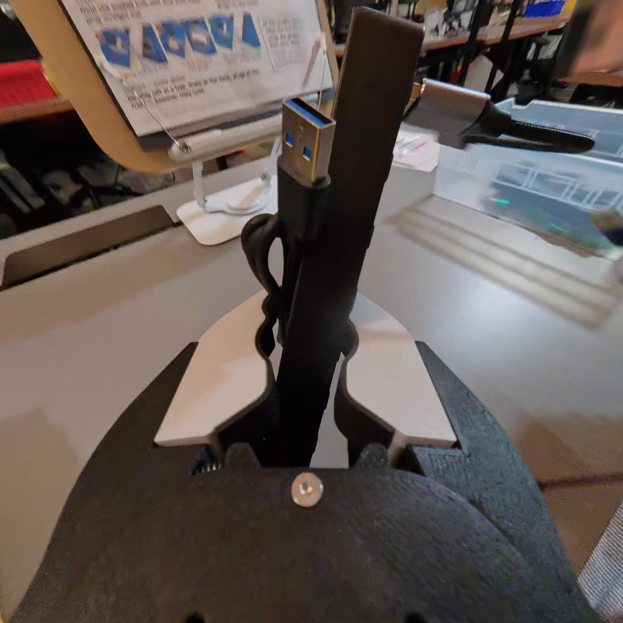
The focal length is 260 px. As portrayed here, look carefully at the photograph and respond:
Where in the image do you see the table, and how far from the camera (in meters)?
[101,337], 0.306 meters

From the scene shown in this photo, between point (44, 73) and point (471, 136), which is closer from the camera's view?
point (471, 136)

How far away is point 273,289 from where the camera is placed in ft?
0.33

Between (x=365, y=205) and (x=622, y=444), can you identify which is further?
(x=622, y=444)

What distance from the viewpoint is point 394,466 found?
0.07 m

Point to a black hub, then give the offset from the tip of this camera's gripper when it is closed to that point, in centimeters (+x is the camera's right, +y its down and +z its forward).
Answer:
(357,202), offset (1.6, -2.4, -6.4)

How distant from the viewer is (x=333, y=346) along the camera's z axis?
9.7cm

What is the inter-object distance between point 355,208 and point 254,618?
0.09 m

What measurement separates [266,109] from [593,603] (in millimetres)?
519

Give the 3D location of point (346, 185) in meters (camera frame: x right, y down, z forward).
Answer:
(0.011, -0.038, 0.078)

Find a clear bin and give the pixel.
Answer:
[526, 182]

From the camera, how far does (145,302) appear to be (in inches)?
13.41

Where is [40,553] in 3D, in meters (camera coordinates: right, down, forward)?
(-0.188, 0.167, 0.181)

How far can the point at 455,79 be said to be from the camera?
273.8cm

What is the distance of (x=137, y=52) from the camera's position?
265 millimetres

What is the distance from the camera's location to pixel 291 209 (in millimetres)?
77

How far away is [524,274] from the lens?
12.78 inches

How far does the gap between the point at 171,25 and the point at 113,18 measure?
5.2 centimetres

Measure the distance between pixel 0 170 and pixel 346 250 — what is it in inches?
114.56

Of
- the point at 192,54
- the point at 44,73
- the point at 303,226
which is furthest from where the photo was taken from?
the point at 44,73

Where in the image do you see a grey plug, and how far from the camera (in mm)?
(448, 111), 85 mm
